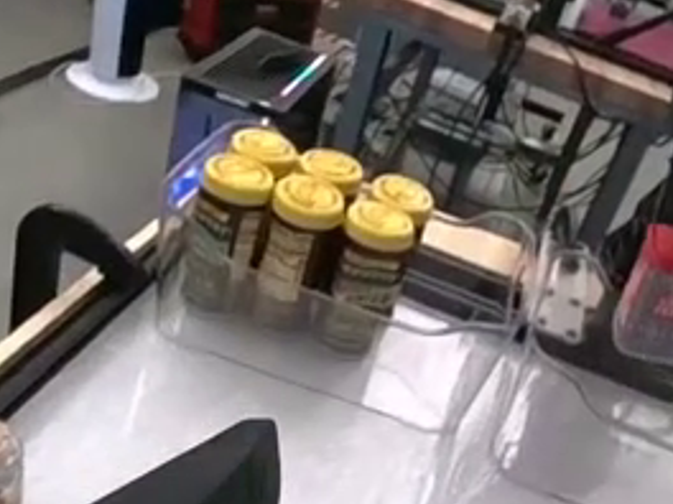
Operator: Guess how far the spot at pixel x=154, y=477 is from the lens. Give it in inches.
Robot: 3.4 in.
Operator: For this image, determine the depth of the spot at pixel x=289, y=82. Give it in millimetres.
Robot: 1977 mm.
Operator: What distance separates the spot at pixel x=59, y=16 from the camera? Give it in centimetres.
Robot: 345.1 cm.
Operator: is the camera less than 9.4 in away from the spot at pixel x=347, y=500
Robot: No.
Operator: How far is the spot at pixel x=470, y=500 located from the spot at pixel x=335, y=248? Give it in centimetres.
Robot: 19.7 cm.
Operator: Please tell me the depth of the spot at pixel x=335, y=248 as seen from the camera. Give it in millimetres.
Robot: 590 mm.
